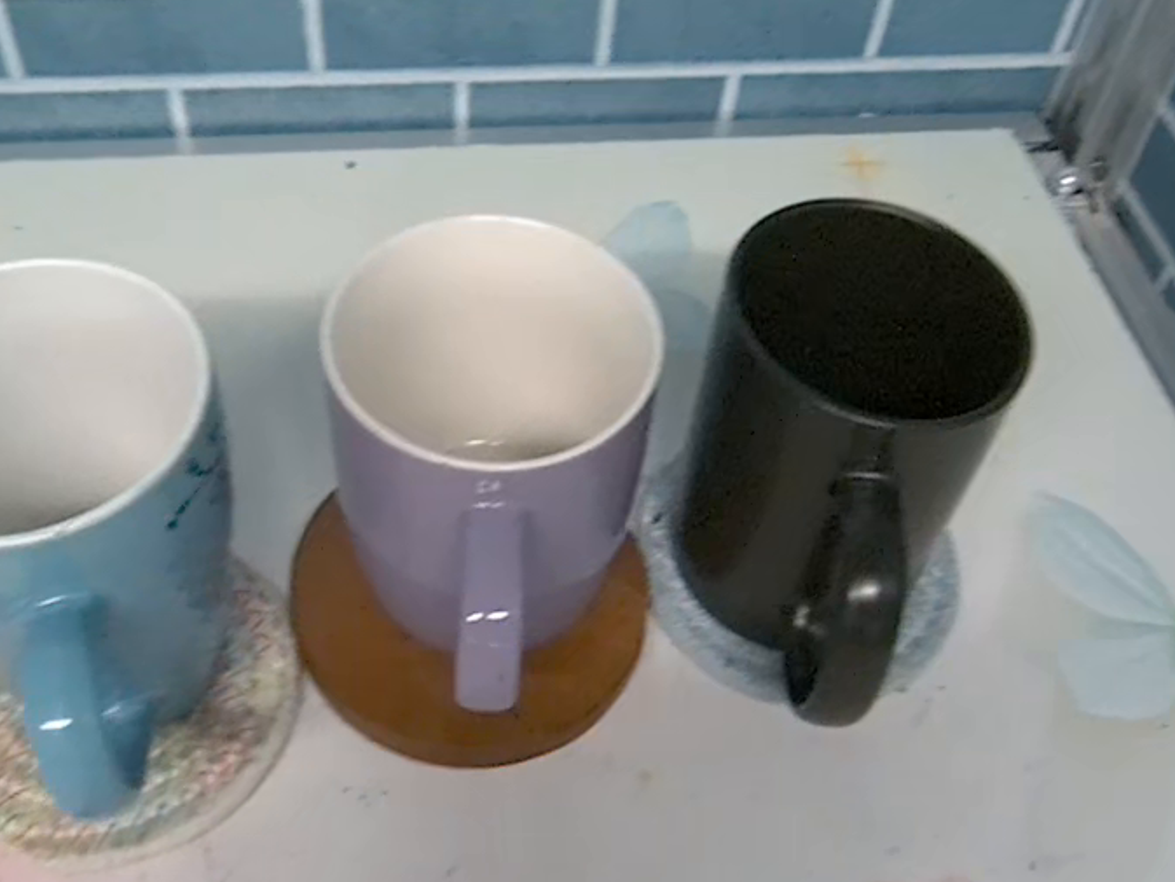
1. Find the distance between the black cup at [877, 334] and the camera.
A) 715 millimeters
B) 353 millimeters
B
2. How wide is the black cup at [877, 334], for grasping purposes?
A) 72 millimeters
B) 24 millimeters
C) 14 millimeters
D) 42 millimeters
A
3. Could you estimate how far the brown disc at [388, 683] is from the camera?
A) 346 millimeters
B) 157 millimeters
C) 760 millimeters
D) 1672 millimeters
A
